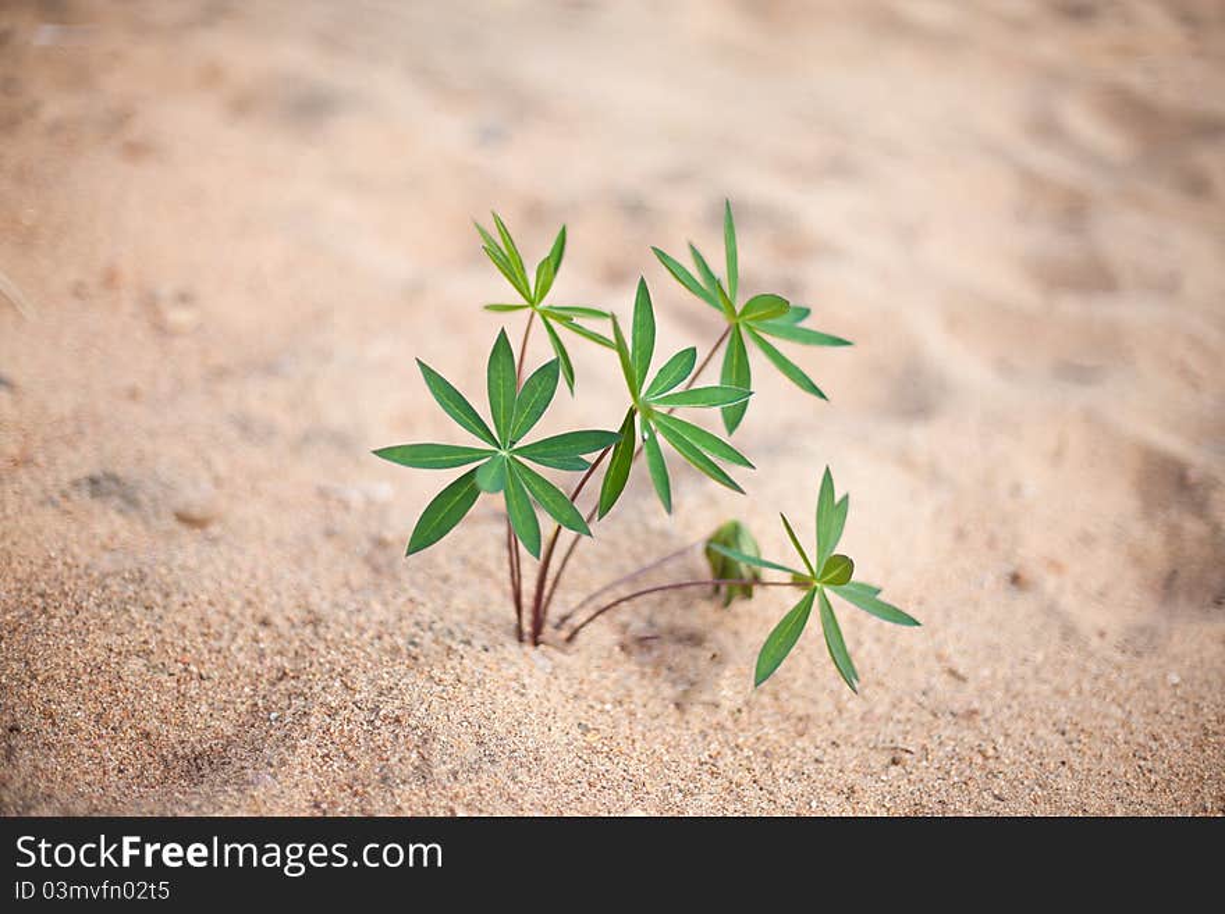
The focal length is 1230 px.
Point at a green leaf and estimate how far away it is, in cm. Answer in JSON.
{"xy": [432, 455], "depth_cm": 32.7}
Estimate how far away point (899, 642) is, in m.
0.441
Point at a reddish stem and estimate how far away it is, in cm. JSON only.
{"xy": [677, 586], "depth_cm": 36.2}
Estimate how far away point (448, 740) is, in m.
0.368
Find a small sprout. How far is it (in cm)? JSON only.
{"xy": [634, 441], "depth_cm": 31.5}
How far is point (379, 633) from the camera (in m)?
0.402
